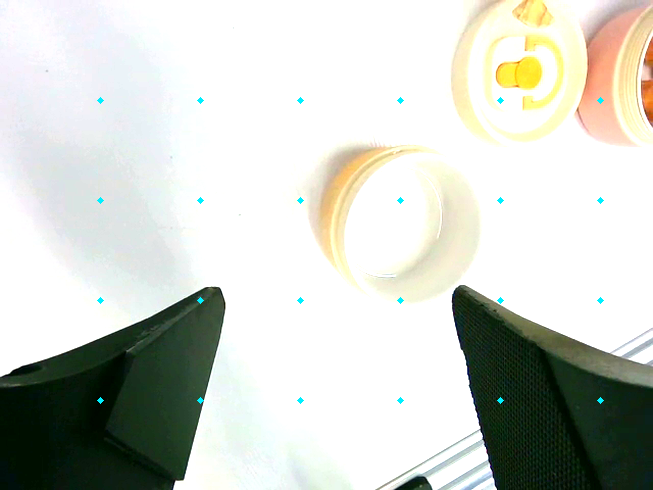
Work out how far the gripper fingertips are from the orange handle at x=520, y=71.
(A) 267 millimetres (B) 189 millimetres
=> A
